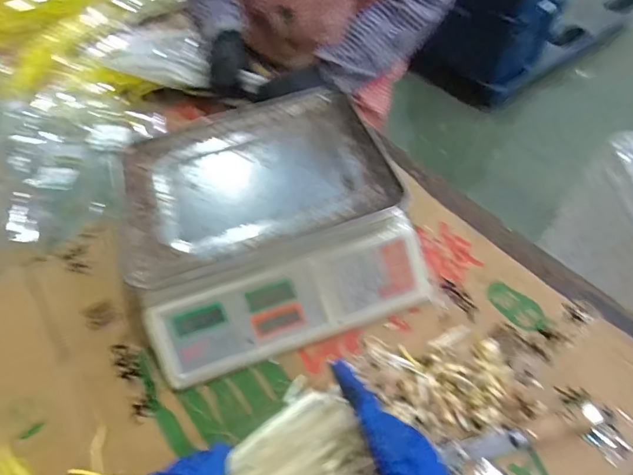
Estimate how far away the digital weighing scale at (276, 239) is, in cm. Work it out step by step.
Endpoints: (125, 281), (403, 184)
Actual span ≈ 38.8 cm
Apparent span = √((403 - 125)² + (281 - 184)²) = 294 px
Focal length ≈ 440 px
Depth = focal length · actual span / apparent span = 440 · 38.8 / 294 = 58.1 cm
